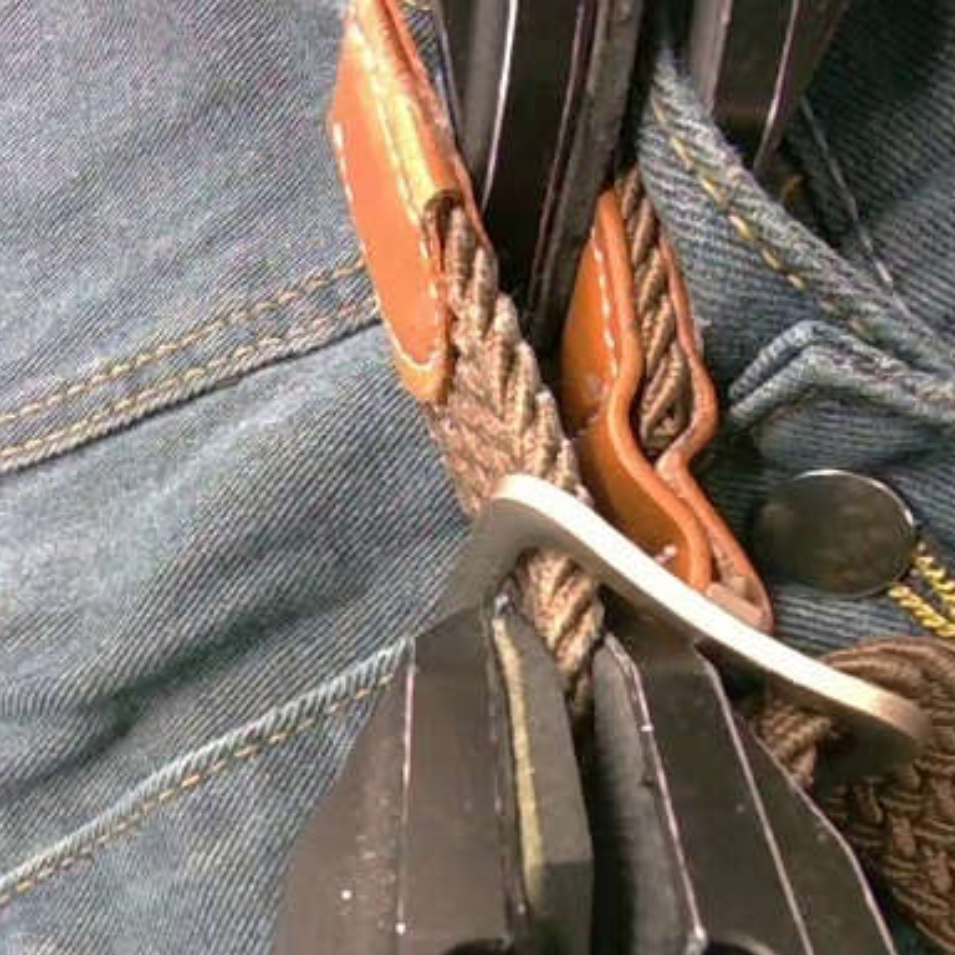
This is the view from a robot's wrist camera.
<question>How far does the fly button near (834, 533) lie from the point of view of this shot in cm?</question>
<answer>9.3 cm</answer>
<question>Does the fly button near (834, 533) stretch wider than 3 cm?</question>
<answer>nope</answer>
